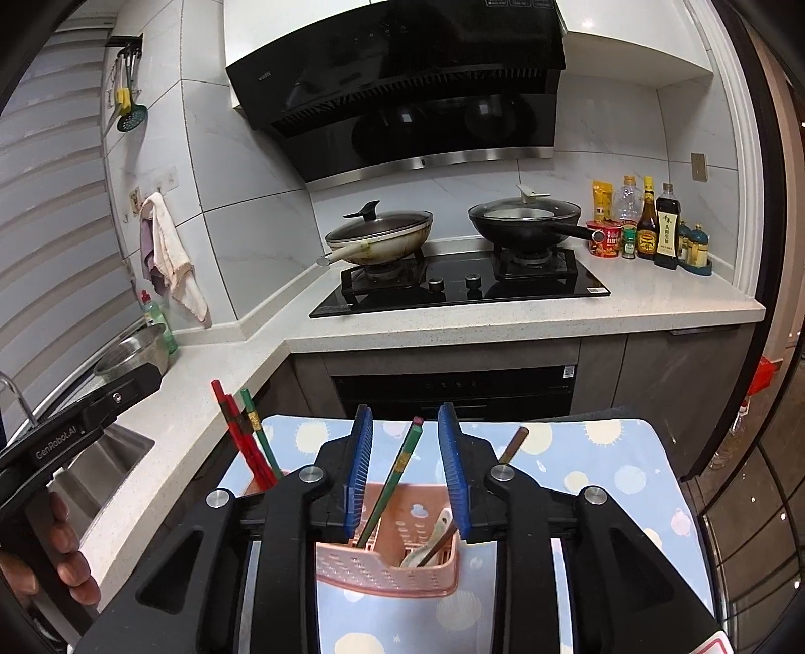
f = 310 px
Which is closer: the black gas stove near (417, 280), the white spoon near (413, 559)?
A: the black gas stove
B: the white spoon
B
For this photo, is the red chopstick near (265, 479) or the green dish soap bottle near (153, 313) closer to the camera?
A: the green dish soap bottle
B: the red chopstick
B
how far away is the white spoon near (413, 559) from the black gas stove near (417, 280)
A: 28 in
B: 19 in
A
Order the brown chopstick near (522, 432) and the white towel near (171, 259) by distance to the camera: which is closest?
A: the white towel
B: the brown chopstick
B
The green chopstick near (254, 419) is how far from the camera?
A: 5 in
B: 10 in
B
